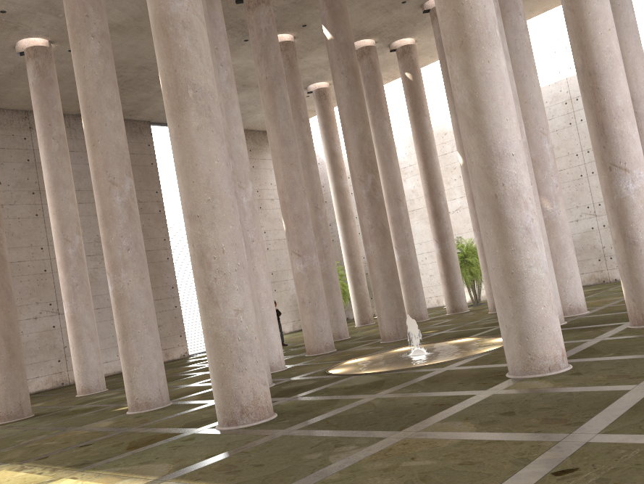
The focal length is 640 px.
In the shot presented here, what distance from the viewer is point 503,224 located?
8.64 metres

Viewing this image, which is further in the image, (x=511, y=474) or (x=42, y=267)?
(x=42, y=267)

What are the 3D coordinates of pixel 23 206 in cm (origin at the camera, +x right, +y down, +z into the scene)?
(-1104, -131, 2392)

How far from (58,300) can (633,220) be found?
2025 centimetres

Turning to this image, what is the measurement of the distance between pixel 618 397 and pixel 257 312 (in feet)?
24.7

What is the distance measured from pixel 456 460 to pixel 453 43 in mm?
5876

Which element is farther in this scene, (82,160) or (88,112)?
(82,160)

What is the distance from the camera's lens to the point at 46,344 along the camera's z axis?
77.3 ft

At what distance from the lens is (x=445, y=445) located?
19.5 feet

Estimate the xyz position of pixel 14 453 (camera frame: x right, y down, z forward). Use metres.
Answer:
(-4.87, 3.34, 10.20)

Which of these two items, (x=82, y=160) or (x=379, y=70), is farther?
(x=82, y=160)

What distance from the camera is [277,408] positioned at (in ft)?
32.2

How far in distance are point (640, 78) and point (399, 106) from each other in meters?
17.2

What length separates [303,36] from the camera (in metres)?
22.5

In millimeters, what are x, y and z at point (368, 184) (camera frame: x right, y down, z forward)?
(1266, -1559, 17510)

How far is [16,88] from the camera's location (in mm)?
22488

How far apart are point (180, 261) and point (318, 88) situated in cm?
972

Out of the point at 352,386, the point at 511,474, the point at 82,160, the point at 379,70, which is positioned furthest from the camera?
the point at 82,160

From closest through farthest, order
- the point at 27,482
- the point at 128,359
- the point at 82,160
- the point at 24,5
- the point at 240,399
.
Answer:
1. the point at 27,482
2. the point at 240,399
3. the point at 128,359
4. the point at 24,5
5. the point at 82,160

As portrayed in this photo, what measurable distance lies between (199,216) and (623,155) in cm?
745

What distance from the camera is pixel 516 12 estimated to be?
15.8 m

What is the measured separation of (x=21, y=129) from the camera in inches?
961

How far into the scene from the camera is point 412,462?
5.57 m
